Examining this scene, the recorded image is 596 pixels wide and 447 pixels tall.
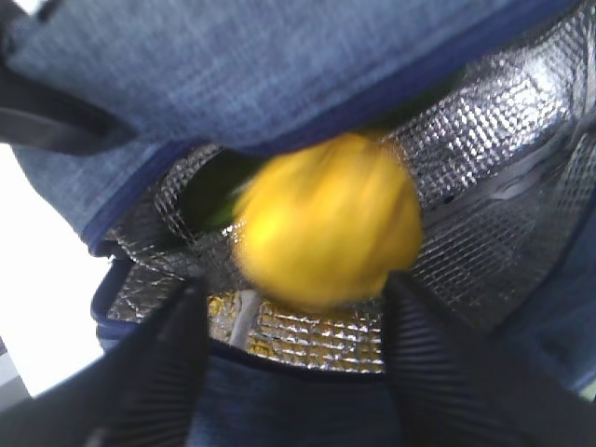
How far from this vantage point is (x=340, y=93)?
0.10 metres

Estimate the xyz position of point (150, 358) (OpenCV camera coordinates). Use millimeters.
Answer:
(-26, 26, 79)

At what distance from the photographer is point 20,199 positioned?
294mm

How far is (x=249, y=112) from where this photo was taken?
0.330ft

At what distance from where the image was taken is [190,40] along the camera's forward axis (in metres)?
0.09

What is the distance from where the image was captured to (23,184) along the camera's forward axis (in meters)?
0.30

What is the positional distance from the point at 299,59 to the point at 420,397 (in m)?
0.07

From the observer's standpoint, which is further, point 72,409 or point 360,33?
point 360,33

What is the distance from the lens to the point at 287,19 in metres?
0.09

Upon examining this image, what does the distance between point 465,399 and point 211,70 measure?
77 millimetres

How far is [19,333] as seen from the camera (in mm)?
291

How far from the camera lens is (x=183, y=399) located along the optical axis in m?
0.10

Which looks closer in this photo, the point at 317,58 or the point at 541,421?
the point at 541,421

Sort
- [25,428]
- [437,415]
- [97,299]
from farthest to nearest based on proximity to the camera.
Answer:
[97,299] → [437,415] → [25,428]

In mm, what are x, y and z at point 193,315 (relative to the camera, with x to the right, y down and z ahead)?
(-23, 24, 99)

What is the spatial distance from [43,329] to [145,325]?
0.25m

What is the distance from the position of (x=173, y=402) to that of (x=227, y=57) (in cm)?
6.9

